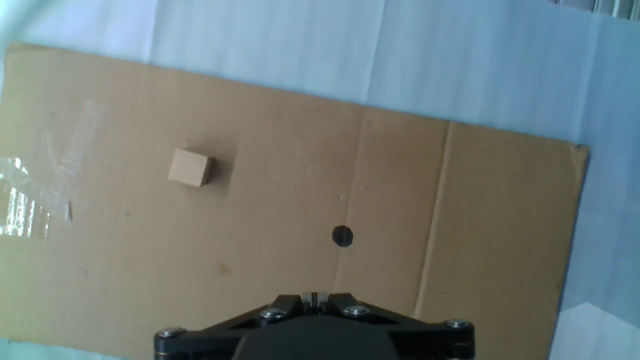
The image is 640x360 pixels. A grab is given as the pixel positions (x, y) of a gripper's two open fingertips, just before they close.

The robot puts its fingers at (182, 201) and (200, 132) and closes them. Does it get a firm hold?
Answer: Yes

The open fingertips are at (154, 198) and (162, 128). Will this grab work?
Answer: No

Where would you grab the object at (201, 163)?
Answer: [[164, 159], [221, 175]]

